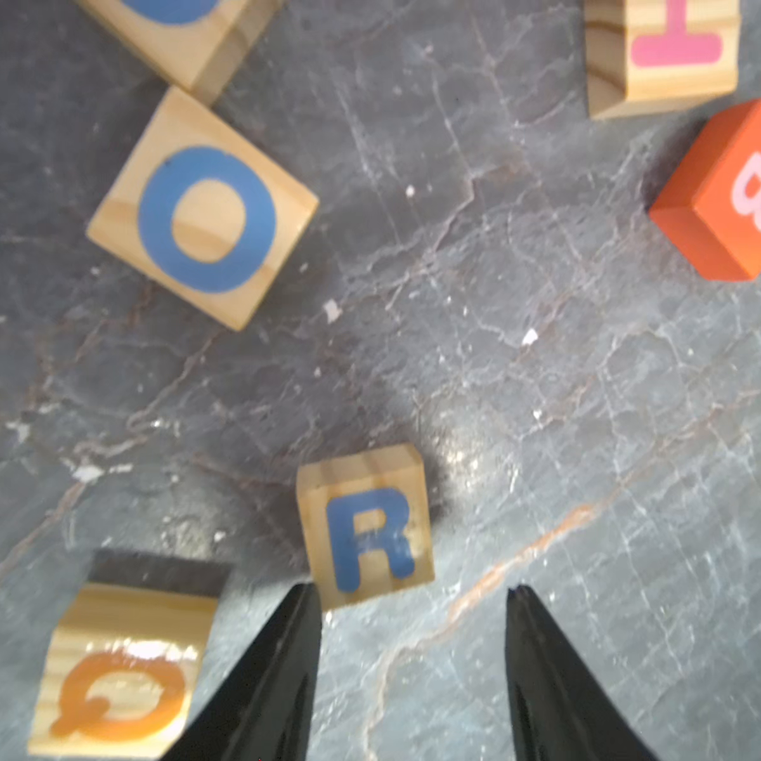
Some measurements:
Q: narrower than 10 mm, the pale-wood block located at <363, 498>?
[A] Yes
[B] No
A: B
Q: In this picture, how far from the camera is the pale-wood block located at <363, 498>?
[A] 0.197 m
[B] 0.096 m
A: B
